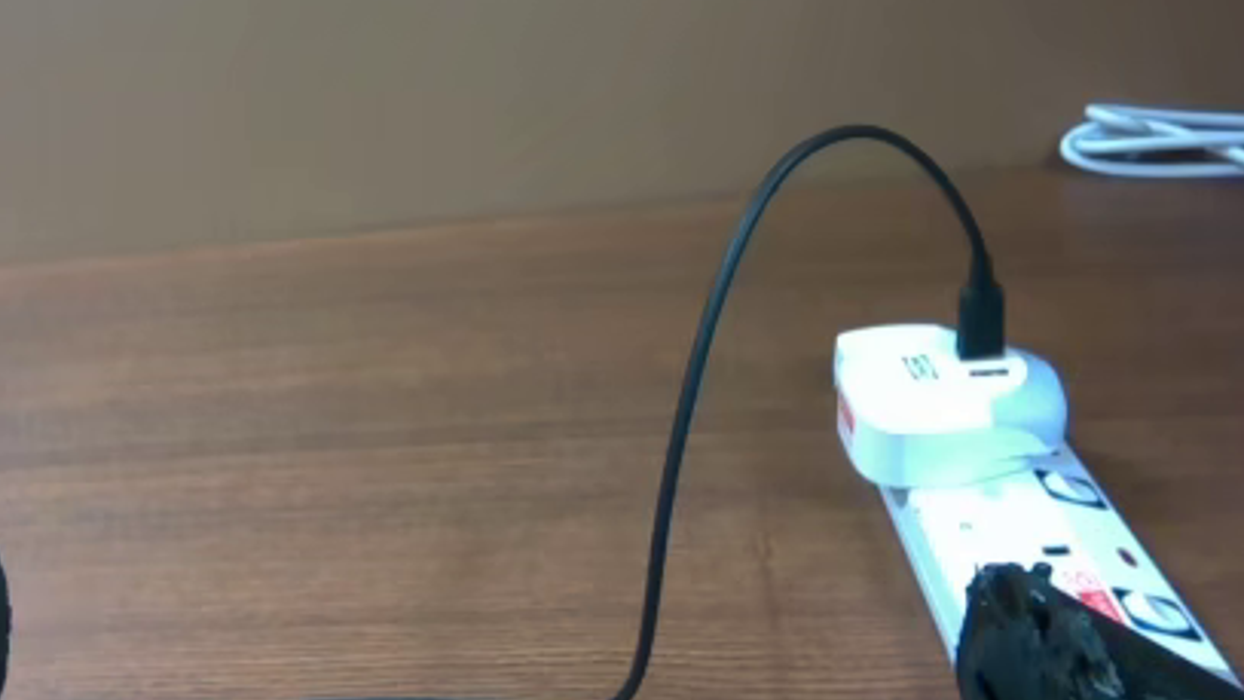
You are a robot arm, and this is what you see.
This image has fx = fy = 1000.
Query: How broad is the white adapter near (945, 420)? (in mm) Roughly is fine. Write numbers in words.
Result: Seventy-one millimetres.
